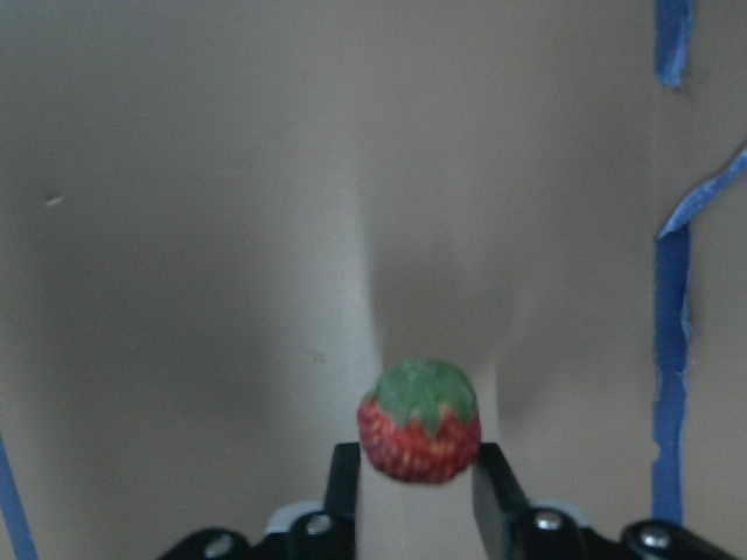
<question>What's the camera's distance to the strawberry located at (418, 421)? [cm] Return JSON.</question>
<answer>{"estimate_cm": 14.4}</answer>
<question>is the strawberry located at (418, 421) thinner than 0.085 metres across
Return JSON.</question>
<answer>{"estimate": true}</answer>
